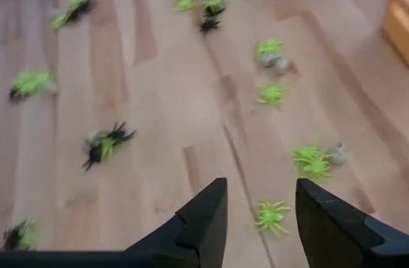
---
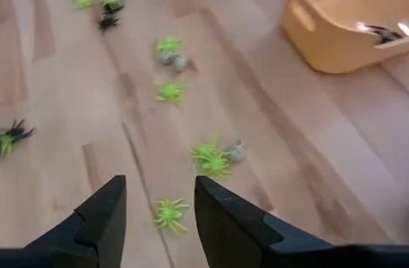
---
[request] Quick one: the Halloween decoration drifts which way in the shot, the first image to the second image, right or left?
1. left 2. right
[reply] 1.
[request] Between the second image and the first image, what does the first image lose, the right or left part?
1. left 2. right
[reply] 2.
